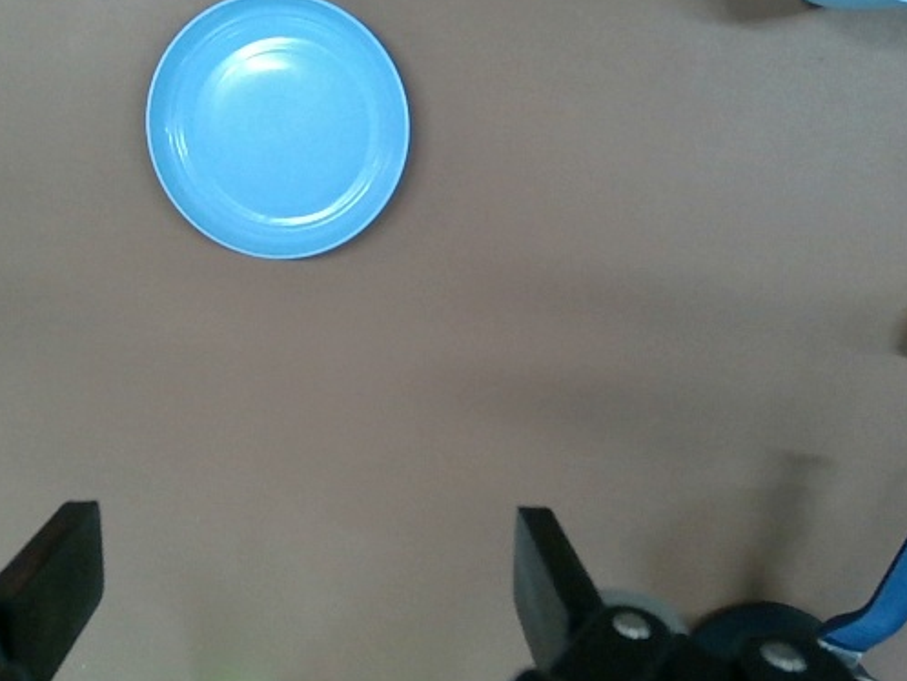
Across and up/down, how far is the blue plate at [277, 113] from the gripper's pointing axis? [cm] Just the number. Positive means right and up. -5.0, 13.3
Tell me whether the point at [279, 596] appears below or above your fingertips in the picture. below
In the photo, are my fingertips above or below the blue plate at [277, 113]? below
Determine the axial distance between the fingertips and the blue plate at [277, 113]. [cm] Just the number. 39.8
